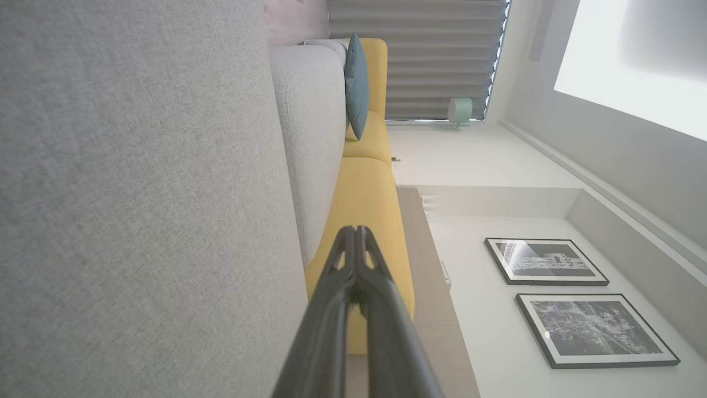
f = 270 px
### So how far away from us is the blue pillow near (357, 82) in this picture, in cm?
161.9

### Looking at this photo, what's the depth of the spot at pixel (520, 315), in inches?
55.9

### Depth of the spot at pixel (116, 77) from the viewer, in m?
0.134

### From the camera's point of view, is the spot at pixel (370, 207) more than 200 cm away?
No

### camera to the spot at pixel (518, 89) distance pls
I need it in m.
3.364

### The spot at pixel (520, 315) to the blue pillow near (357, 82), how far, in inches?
63.1

